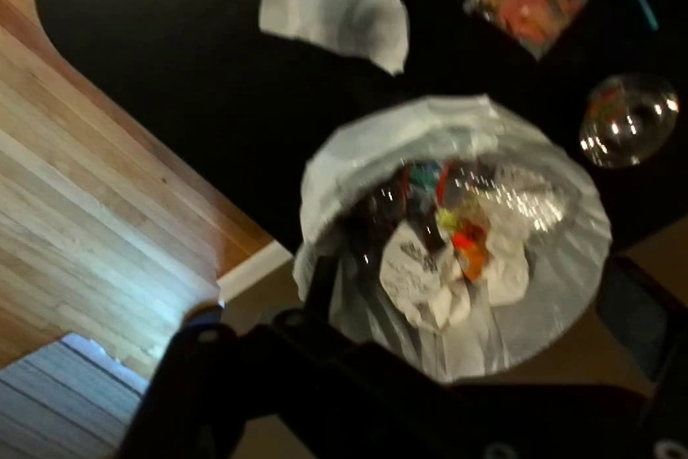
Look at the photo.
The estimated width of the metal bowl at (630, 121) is 11.7 cm.
